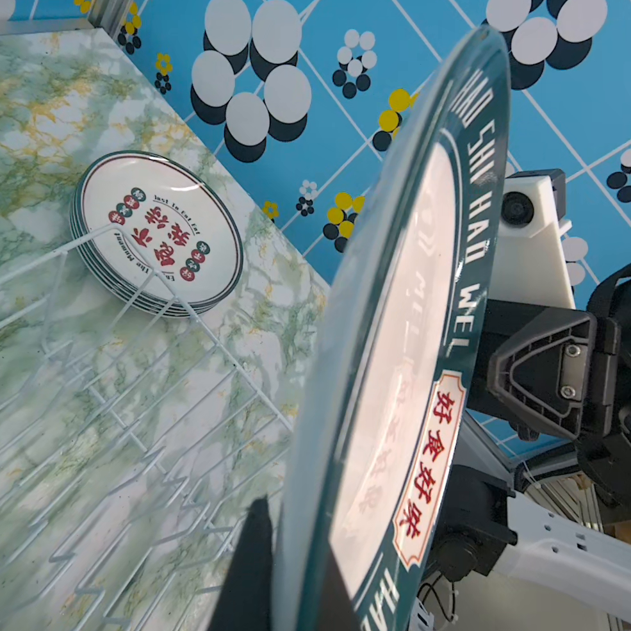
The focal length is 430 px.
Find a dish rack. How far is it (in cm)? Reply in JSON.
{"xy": [8, 532], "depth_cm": 30.5}
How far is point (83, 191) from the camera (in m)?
0.44
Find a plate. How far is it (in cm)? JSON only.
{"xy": [140, 193], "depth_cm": 51.3}
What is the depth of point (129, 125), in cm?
59.2
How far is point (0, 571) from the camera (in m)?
0.29
